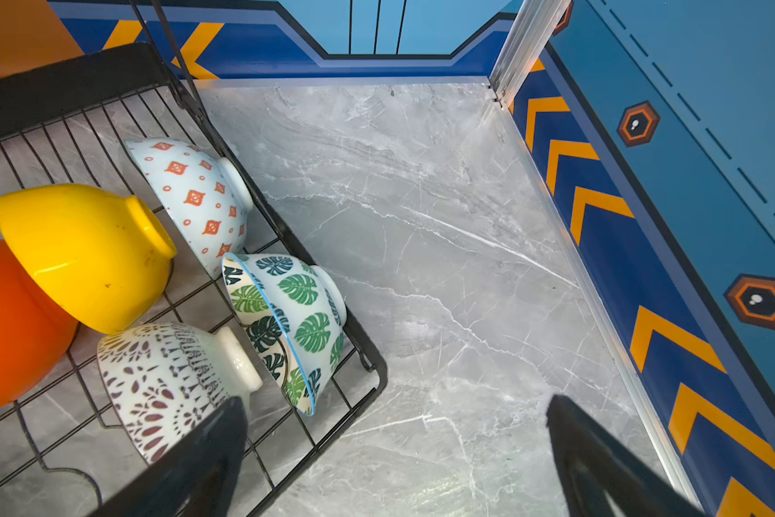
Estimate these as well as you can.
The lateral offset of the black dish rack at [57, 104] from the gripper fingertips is 34.9 cm to the left.
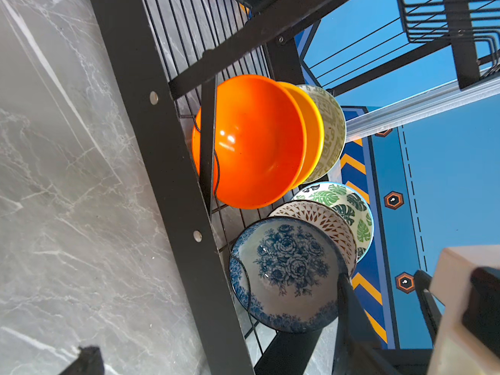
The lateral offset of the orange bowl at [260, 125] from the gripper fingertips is 2.9 cm to the right.
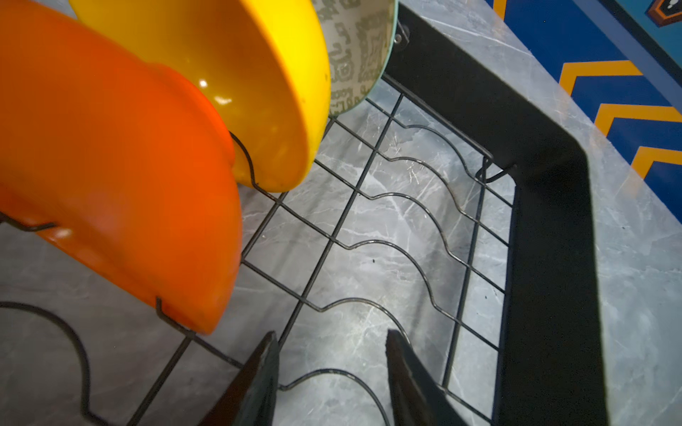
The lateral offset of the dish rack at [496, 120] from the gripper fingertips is 13.6 cm to the right.
